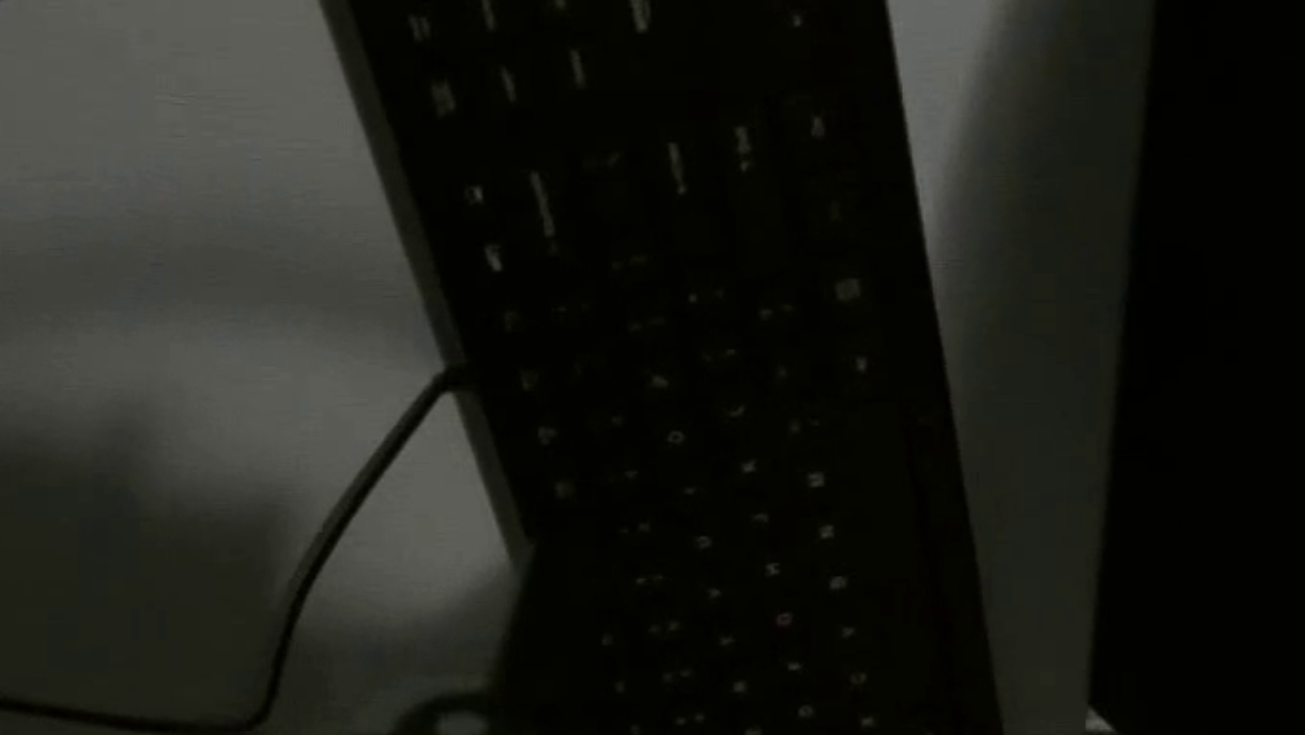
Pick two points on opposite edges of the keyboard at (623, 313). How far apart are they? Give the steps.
Physical span ≈ 13.7 cm
Endpoints: (452, 341), (925, 265)
Span in pixels = √((925 − 452)² + (341 − 265)²) = 479 px
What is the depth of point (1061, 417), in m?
0.430
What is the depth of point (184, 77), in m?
0.396
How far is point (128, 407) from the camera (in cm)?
44.8
